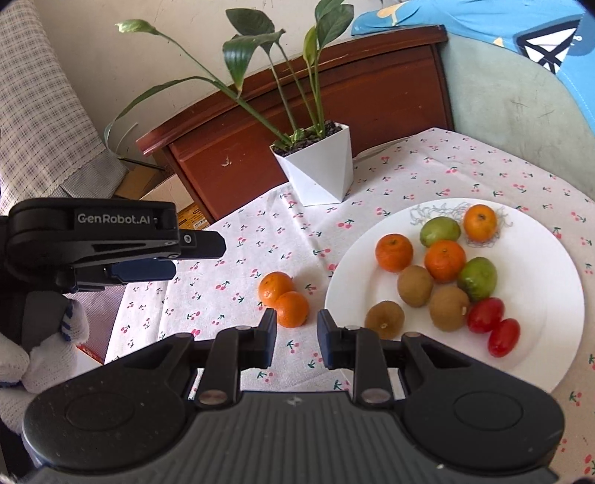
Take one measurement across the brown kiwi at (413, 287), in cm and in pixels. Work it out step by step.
Physical size: about 2.8 cm
Endpoints: (408, 305), (420, 266)
Size in the image = sqrt((420 - 408)^2 + (305 - 266)^2) = 41 px
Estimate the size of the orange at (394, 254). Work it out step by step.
Physical size: about 3.0 cm
Endpoints: (394, 233), (394, 272)
Size in the image = 272 - 233 = 39 px
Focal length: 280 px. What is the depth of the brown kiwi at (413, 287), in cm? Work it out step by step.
Depth = focal length * physical size / size in the image = 280 * 2.8 / 41 = 19.1 cm
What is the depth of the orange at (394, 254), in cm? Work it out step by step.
Depth = focal length * physical size / size in the image = 280 * 3.0 / 39 = 21.5 cm
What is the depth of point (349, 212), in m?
0.31
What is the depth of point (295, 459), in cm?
3.9
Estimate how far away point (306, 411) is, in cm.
5.2
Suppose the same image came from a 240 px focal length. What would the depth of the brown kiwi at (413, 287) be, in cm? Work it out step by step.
Depth = focal length * physical size / size in the image = 240 * 2.8 / 41 = 16.4 cm
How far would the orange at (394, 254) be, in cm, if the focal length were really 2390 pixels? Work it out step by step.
Depth = focal length * physical size / size in the image = 2390 * 3.0 / 39 = 183.8 cm
